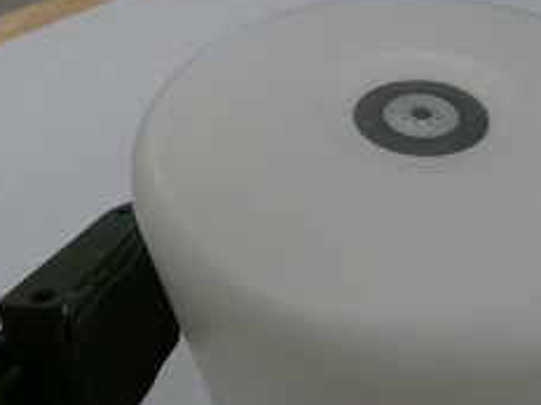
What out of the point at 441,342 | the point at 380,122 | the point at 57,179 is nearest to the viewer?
the point at 441,342

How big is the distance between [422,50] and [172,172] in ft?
0.14

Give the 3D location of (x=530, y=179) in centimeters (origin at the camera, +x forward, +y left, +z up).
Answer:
(5.7, -3.1, 0.3)

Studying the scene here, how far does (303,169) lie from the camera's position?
6.2 cm

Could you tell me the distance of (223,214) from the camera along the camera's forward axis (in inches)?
2.32

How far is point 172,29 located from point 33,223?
0.604ft

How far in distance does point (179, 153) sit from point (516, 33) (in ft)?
0.18

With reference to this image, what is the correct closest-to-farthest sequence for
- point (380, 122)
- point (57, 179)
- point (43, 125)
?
1. point (380, 122)
2. point (57, 179)
3. point (43, 125)

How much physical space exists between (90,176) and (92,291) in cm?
20.1

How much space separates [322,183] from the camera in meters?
0.06

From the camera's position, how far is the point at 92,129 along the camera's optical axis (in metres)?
0.29

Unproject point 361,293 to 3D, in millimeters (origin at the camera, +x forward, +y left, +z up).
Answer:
(50, -9, -9)

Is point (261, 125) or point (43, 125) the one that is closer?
point (261, 125)

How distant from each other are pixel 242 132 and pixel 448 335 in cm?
3.7

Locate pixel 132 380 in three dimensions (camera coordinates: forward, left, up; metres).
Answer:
(0.084, 0.021, -0.028)

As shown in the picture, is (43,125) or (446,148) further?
(43,125)

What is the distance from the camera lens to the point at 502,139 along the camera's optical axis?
0.06 m

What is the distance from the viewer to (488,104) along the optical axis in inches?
2.64

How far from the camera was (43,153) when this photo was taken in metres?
0.28

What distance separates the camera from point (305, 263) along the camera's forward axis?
5.3cm

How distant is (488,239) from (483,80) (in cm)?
3.0

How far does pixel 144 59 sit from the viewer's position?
34.3 cm

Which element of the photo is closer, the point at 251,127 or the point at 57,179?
the point at 251,127
